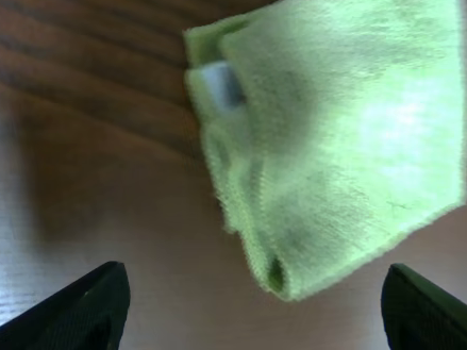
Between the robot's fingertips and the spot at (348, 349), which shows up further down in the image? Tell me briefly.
The spot at (348, 349) is further down in the image.
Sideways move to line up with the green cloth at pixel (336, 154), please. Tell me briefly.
My estimate is 3.5 cm to the right.
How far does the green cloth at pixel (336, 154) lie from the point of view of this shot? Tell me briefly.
Roughly 14.1 cm.
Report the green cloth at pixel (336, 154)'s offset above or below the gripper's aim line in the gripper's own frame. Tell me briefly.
About 1.2 cm up.
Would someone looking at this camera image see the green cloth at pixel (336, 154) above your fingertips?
Yes.
